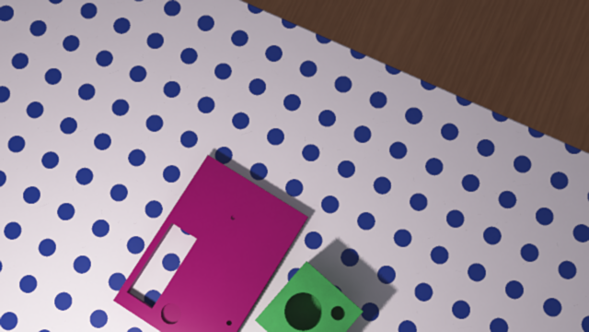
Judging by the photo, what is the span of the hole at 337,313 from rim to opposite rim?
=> 1.7 centimeters
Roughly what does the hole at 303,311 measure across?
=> 4.4 centimeters
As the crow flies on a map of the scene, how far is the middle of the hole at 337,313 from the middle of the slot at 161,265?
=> 22.2 centimeters
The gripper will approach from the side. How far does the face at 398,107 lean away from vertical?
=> 90°
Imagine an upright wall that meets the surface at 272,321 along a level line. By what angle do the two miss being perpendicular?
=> 0°
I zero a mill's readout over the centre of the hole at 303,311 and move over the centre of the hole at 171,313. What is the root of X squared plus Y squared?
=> 16.1 centimeters
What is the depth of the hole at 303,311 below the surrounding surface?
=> 5.2 centimeters
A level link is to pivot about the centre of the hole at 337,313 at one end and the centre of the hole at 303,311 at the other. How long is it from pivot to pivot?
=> 4.0 centimeters
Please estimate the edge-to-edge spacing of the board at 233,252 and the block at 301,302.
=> 1.3 centimeters
